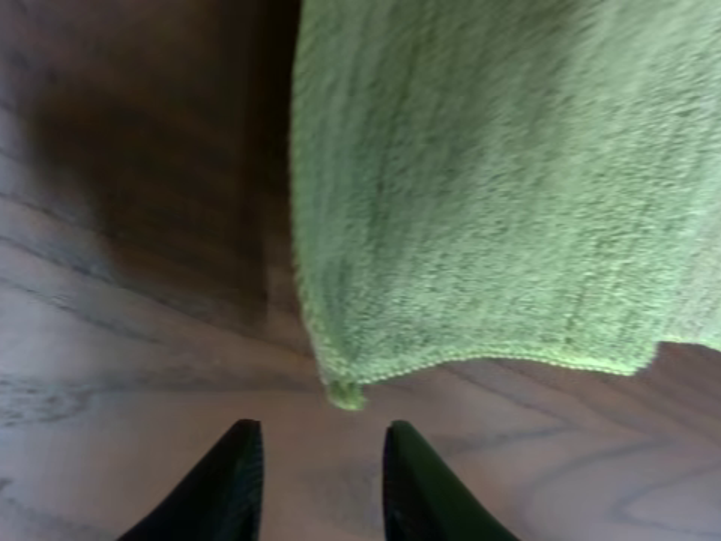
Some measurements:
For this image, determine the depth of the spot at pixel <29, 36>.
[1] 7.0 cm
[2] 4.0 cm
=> [1] 7.0 cm
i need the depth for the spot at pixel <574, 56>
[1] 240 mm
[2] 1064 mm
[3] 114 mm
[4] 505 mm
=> [3] 114 mm
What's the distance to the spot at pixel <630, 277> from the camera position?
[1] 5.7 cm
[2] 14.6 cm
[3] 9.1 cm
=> [2] 14.6 cm
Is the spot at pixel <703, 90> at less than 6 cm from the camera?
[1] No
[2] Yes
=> [1] No
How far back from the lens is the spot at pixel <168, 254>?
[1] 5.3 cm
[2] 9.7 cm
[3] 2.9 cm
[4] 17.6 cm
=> [2] 9.7 cm
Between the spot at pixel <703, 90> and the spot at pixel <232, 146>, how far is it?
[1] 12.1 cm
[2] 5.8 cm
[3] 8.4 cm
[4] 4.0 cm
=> [1] 12.1 cm
